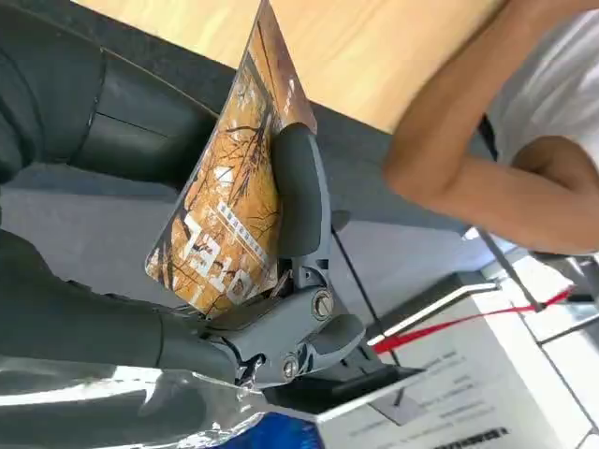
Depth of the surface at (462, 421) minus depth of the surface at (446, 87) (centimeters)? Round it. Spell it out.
four hundred twenty-two centimetres

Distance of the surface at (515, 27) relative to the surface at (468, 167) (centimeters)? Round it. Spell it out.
eighteen centimetres

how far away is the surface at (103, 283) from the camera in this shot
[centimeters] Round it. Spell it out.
two hundred thirteen centimetres

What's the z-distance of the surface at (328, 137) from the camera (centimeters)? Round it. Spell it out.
one hundred eighty-six centimetres

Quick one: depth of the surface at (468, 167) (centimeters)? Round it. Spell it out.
fifty-seven centimetres

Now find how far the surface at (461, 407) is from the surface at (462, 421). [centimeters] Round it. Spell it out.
fifteen centimetres

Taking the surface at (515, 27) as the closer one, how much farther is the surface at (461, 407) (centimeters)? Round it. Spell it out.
four hundred thirty-one centimetres

